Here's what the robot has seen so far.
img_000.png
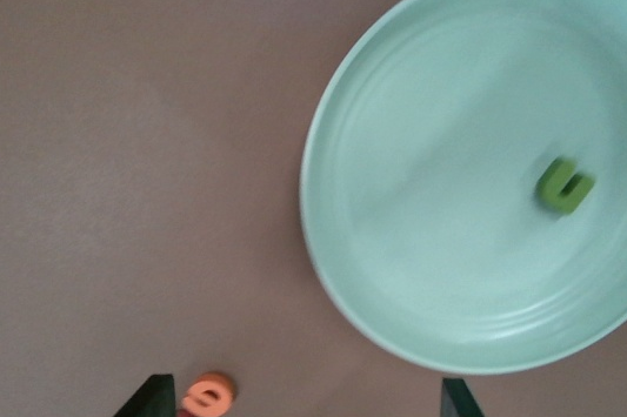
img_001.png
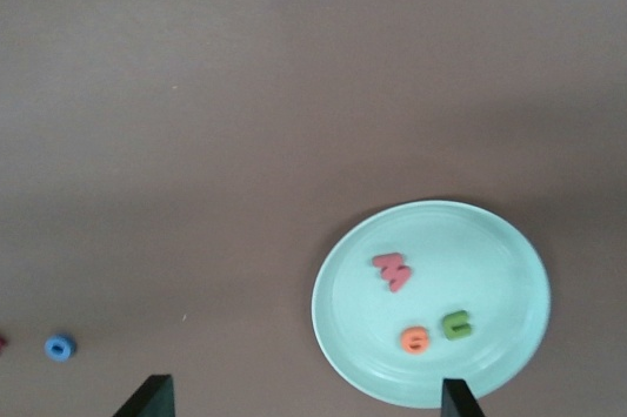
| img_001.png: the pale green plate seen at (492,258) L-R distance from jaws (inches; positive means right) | +5.5 |
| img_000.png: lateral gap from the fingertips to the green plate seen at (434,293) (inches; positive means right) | +2.5 |
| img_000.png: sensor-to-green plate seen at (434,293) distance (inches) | 9.9 |
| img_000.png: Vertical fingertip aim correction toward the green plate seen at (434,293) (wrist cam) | up |
